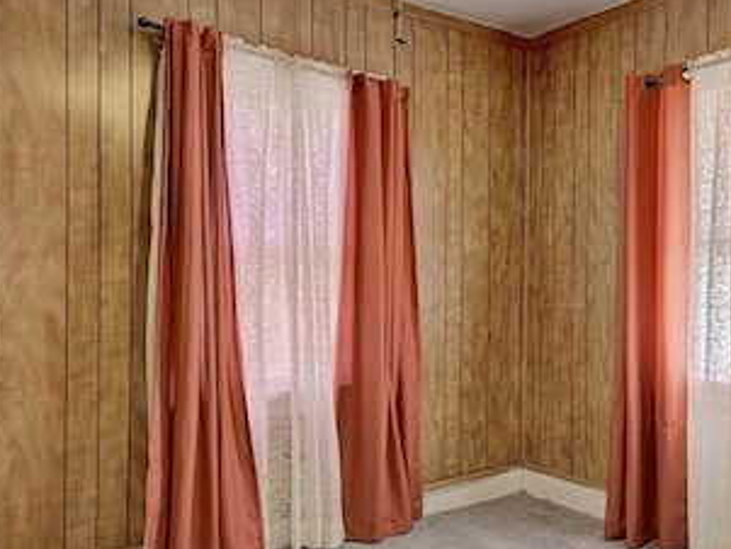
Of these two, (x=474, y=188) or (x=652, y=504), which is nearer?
(x=652, y=504)

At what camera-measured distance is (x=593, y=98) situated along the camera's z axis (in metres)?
3.77

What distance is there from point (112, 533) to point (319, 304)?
3.86ft

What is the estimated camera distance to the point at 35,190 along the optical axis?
306 cm

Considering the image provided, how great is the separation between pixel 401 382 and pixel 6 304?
5.42ft

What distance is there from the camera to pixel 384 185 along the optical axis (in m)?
3.68

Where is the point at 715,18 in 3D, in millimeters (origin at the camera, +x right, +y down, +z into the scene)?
(1553, -1148, 3127)

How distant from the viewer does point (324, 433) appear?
11.5 ft

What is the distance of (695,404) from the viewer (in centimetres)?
307

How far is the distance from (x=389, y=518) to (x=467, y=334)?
1.03 metres

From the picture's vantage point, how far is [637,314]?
3.32 m

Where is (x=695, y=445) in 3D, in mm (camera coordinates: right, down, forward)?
(1412, 739, 3056)

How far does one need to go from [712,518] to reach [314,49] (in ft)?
8.96

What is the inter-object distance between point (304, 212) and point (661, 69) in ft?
5.87

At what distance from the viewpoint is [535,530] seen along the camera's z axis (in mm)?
3610

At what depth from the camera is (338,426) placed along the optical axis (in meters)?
3.68

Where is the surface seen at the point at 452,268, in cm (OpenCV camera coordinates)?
(48, -3, 405)

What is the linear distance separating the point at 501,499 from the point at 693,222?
1.91m

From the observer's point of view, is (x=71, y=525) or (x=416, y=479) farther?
(x=416, y=479)

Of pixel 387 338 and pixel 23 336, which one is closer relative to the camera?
pixel 23 336

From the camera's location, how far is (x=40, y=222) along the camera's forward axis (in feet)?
10.1
